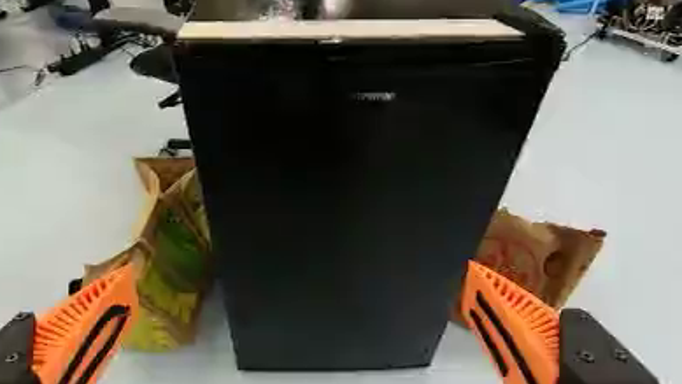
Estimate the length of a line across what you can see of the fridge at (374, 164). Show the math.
Actual size ≈ 44.6 cm
Edges: (197, 164), (514, 164)
Size in pixels = 514 − 197 = 317 px
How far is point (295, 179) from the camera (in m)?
0.600
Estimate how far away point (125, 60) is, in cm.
229.4
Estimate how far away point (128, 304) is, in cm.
18.2
